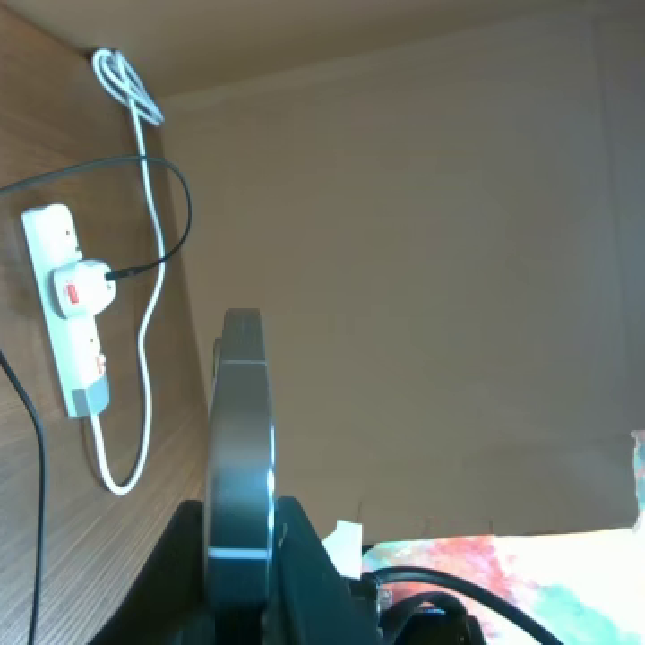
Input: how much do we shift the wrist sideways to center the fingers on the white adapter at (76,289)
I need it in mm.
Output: left 142 mm
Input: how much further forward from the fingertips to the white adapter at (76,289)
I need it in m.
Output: 0.401 m
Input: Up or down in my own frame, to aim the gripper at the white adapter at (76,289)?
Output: down
